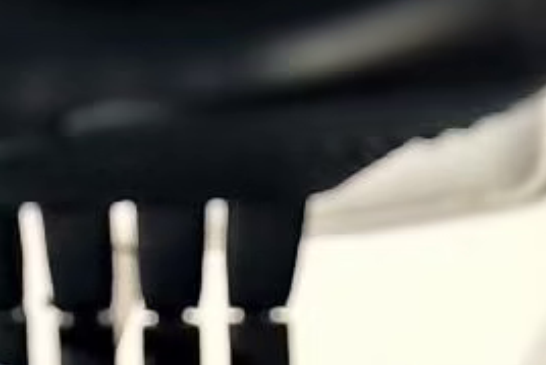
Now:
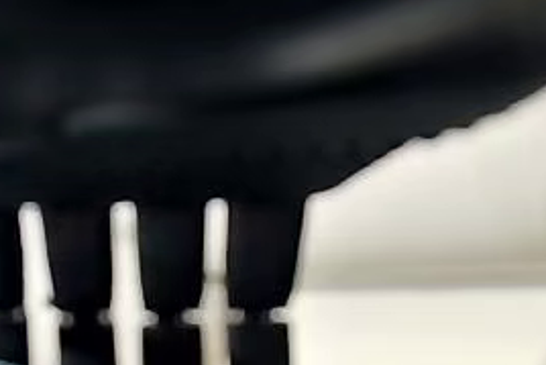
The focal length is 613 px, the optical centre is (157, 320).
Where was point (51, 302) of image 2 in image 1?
moved
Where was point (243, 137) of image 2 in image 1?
on the gripper
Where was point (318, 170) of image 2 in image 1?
on the gripper
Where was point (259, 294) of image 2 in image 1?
on the gripper
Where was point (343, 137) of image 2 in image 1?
on the gripper
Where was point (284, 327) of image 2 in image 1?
on the gripper
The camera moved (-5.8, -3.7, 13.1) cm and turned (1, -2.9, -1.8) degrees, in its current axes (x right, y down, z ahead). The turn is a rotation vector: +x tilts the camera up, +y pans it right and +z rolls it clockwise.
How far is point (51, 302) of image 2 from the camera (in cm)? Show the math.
Same point in image 1: it moved, so can't triangulate
Depth by eye ≈ 11.9 cm
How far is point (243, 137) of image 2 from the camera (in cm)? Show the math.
Same point in image 1: it moves with the camera, so can't triangulate
Depth by eye ≈ 6.7 cm
